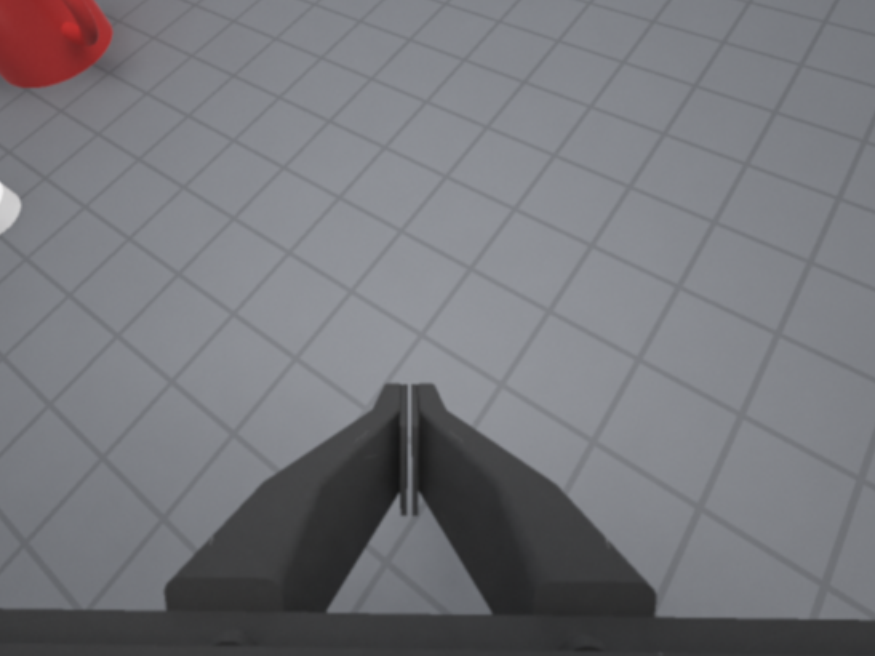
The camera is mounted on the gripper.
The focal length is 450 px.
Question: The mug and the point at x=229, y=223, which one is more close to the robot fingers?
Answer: point at x=229, y=223

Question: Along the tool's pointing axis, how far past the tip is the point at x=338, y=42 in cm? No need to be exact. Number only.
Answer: 19

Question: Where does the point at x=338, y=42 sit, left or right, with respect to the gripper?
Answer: left

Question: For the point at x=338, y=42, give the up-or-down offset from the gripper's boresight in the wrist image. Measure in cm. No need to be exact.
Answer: 17 up

